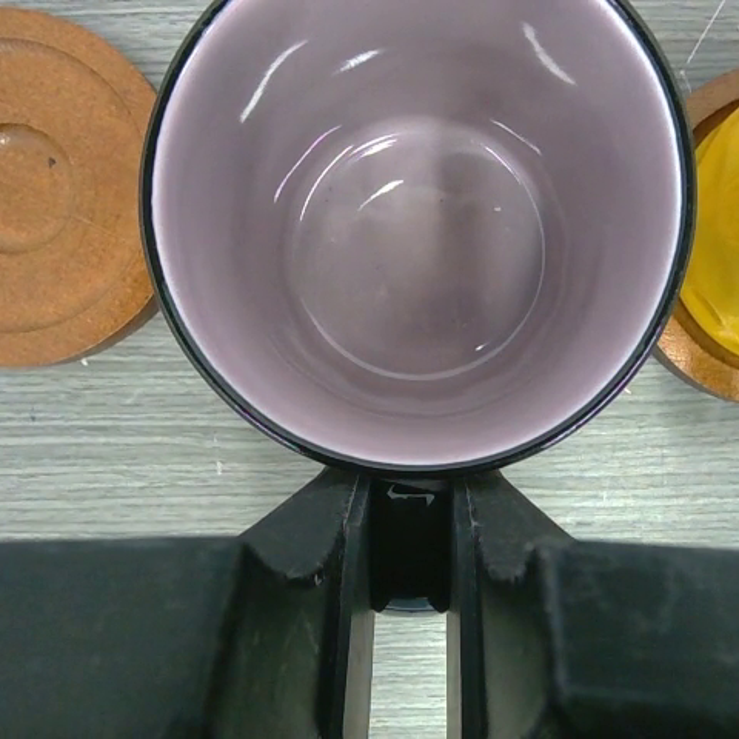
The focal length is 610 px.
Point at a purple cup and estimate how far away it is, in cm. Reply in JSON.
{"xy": [417, 208], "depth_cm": 14.3}
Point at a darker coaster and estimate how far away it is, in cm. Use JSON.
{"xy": [37, 111], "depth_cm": 18.5}
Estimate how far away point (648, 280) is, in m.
0.099
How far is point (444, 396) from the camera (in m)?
0.134
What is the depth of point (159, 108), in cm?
9.5
